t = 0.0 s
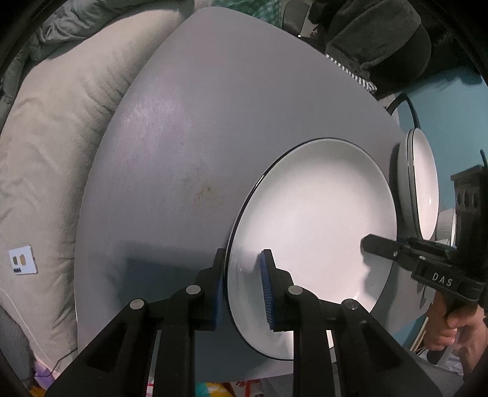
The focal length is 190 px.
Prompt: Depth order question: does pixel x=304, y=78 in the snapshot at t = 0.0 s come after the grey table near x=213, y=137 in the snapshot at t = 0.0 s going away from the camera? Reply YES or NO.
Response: YES

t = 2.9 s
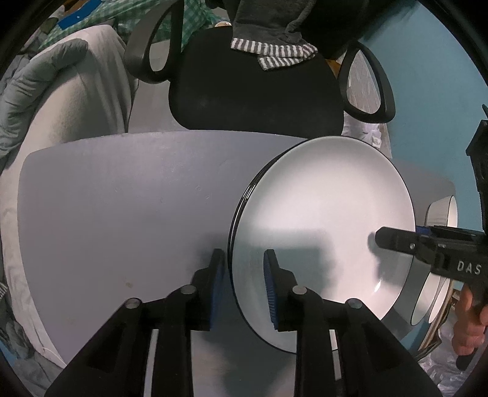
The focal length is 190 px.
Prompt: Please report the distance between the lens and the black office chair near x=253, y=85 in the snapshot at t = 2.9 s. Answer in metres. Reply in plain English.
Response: The black office chair near x=253, y=85 in the snapshot at t = 2.9 s is at a depth of 0.378 meters.

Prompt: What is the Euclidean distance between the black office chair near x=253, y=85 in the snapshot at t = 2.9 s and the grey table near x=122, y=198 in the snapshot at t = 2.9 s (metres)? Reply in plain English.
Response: The estimated distance from the grey table near x=122, y=198 in the snapshot at t = 2.9 s to the black office chair near x=253, y=85 in the snapshot at t = 2.9 s is 0.389 meters.

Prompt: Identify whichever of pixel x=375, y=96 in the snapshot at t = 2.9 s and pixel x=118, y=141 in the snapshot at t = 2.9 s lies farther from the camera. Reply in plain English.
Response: Between pixel x=375, y=96 in the snapshot at t = 2.9 s and pixel x=118, y=141 in the snapshot at t = 2.9 s, the object deeper in the scene is pixel x=375, y=96 in the snapshot at t = 2.9 s.

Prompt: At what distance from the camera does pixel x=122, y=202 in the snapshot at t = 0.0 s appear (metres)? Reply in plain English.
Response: The distance between the lens and pixel x=122, y=202 in the snapshot at t = 0.0 s is 0.105 meters.

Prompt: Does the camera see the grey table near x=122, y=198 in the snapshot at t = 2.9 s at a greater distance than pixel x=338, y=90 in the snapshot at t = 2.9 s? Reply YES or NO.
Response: NO

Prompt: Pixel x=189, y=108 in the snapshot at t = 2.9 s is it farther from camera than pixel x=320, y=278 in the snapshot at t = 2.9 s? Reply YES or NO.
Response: YES

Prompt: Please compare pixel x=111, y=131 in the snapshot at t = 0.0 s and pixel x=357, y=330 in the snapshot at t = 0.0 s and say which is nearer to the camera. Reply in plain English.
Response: Of pixel x=111, y=131 in the snapshot at t = 0.0 s and pixel x=357, y=330 in the snapshot at t = 0.0 s, the shallower in depth is pixel x=357, y=330 in the snapshot at t = 0.0 s.

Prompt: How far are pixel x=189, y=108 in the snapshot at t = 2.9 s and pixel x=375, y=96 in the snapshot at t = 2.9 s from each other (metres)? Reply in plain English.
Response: The actual distance between pixel x=189, y=108 in the snapshot at t = 2.9 s and pixel x=375, y=96 in the snapshot at t = 2.9 s is close to 0.752 meters.

